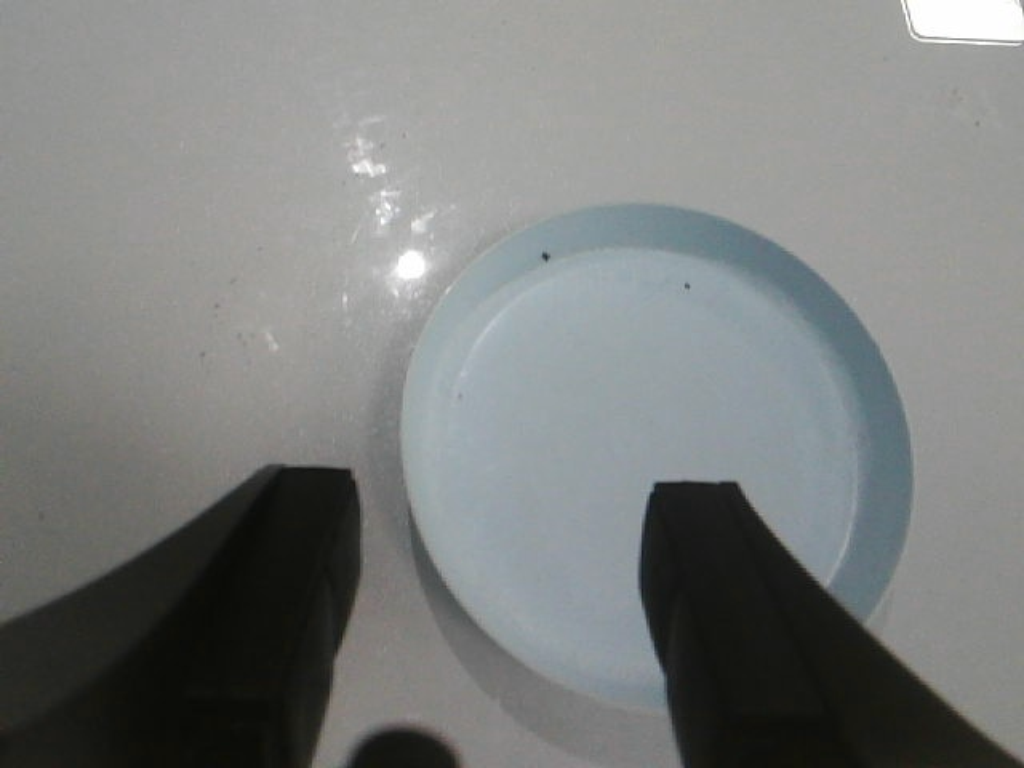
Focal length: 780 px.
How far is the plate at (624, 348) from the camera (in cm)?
30.2
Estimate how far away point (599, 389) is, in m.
0.309
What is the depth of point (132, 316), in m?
0.308
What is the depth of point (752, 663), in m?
0.078
